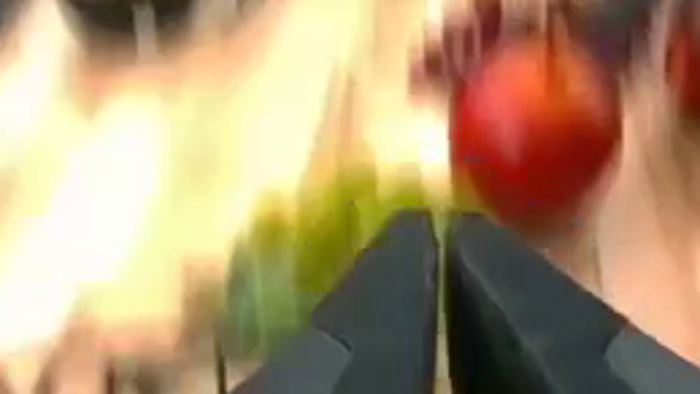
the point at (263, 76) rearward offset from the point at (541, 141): 134mm
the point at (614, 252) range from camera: 407mm
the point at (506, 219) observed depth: 399mm
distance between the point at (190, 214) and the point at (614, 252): 200mm
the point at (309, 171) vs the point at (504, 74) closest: the point at (504, 74)
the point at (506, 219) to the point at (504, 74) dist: 66mm
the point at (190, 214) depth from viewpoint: 423mm
